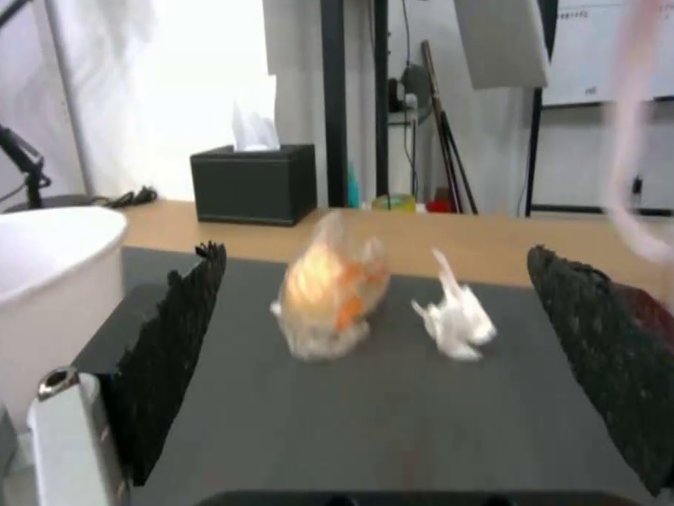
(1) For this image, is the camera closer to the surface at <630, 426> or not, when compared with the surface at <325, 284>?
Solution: yes
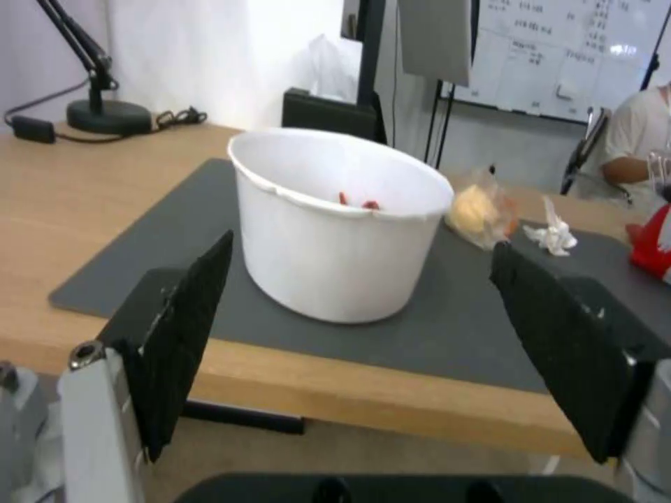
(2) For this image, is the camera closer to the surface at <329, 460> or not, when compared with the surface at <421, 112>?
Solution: yes
